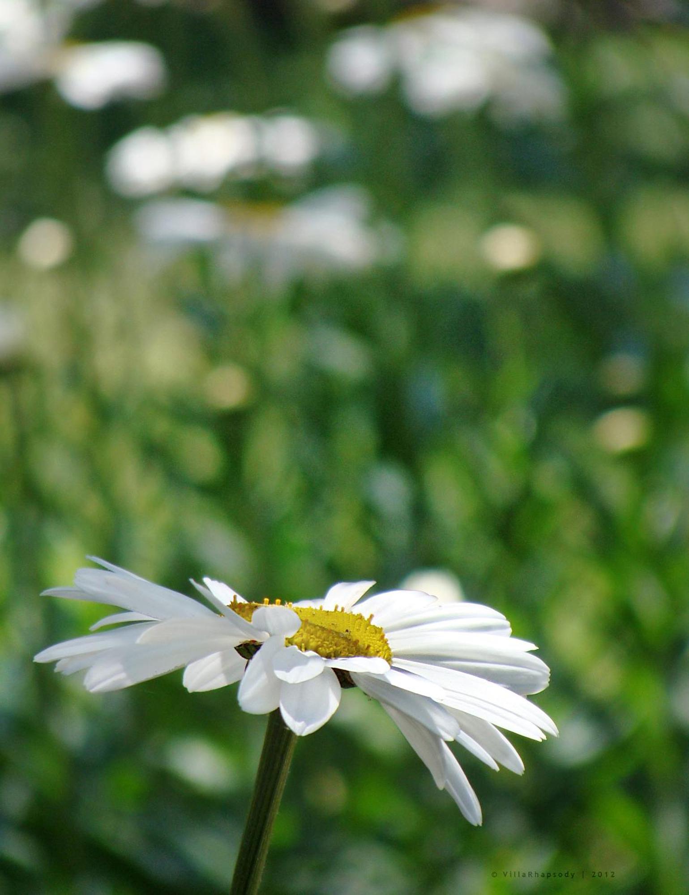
(1) The spot at [464, 630] nearer to the lens than the daisy petal at [139, 664]? Answer yes or no.
Solution: no
(2) How much distance separates the camera from the yellow pollen disc at [329, 630]? Use inches. Tell me briefly.
Solution: Approximately 9.1 inches.
(3) Estimate how far from the lens the white daisy flower at [326, 659] is. Use inches. Tell me briefly.
Solution: 8.6 inches.
(4) How far from the camera would you say the white petal at [130, 593] is? Use inches. Tell me briefly.
Solution: Depth: 8.5 inches.
(5) Where along the depth axis is the spot at [371, 681], counting from the camera? Use inches. Answer in a sentence.
Solution: The camera is 8.5 inches from the spot at [371, 681].
